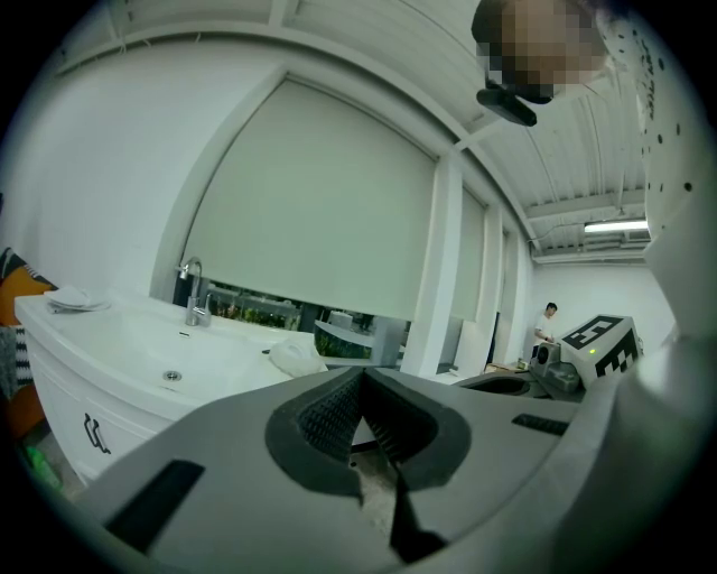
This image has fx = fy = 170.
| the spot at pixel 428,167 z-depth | 1.32 meters |
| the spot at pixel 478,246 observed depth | 1.70 meters |
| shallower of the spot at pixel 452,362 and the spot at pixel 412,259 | The spot at pixel 412,259 |
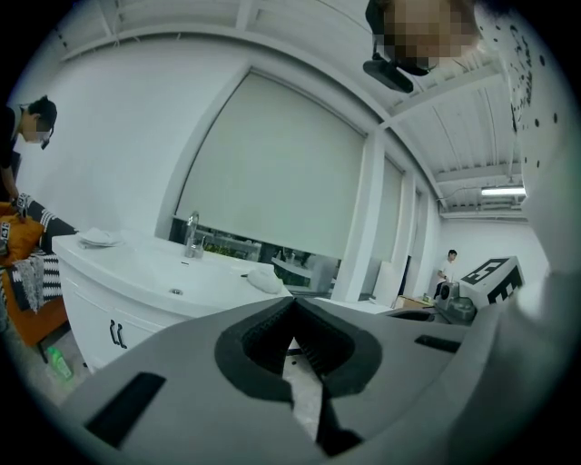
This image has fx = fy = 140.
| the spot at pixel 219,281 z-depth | 0.57 meters |
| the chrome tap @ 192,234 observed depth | 0.66 meters |
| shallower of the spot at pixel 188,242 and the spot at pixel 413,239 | The spot at pixel 188,242 |
